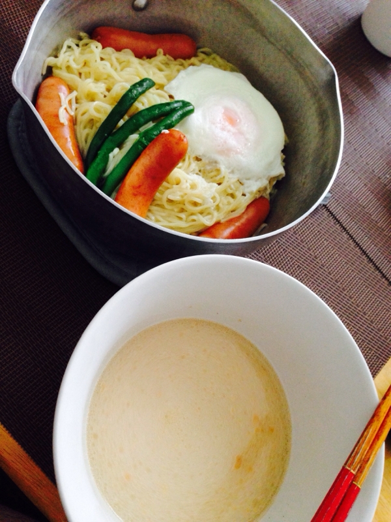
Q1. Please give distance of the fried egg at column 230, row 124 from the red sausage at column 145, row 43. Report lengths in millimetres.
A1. 84 millimeters

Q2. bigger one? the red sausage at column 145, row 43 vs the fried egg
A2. the fried egg

